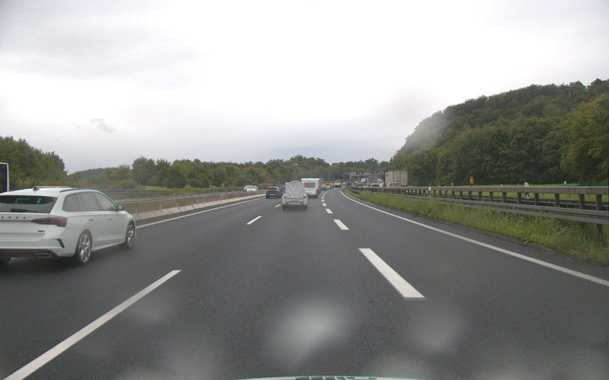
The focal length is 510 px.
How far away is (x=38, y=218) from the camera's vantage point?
8313 mm

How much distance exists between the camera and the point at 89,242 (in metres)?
10.1

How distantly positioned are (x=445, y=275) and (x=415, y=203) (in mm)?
21932

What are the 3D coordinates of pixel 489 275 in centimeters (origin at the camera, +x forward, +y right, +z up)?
(913, 322, -151)

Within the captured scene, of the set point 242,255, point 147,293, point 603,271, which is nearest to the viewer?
point 147,293

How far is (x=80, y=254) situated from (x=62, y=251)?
78cm

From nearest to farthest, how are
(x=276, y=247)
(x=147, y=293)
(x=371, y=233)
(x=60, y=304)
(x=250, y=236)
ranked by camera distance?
(x=60, y=304), (x=147, y=293), (x=276, y=247), (x=250, y=236), (x=371, y=233)

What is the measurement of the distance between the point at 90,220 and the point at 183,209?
2051cm

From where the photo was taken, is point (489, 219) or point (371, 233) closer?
point (371, 233)

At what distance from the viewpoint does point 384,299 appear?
7.16 m

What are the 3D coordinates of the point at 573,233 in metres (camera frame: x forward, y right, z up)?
(13.33, 6.86, -1.16)

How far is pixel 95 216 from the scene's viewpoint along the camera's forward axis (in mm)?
10399

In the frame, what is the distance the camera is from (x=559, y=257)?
11.7 m

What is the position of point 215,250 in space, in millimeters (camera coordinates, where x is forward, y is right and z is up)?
(12505, -2296, -1472)

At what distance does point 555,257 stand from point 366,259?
4429 millimetres

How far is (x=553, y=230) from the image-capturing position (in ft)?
46.9

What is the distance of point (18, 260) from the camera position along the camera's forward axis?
26.8 feet

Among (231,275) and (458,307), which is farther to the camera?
(231,275)

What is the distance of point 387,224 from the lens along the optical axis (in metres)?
21.5

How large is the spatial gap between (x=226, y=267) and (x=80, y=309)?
379 centimetres

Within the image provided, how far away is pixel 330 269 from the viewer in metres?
9.81

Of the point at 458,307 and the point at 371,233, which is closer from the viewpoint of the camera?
the point at 458,307

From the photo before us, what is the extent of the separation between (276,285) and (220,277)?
1283 millimetres
